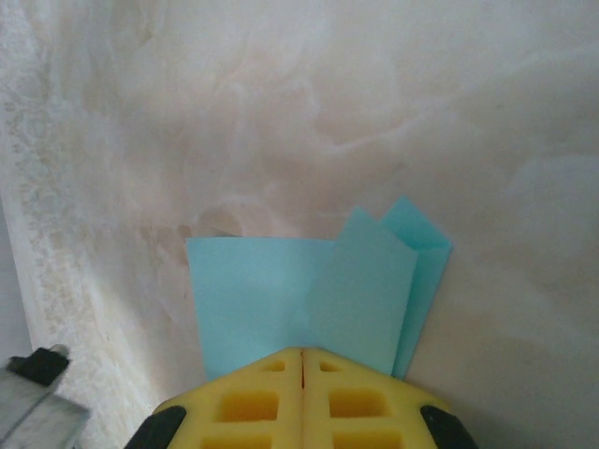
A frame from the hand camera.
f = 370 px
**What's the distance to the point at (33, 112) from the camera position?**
around 266mm

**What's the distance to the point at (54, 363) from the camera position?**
around 86mm

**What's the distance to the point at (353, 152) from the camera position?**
around 74mm

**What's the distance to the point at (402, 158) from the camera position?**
around 67mm

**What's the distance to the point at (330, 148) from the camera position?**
around 78mm

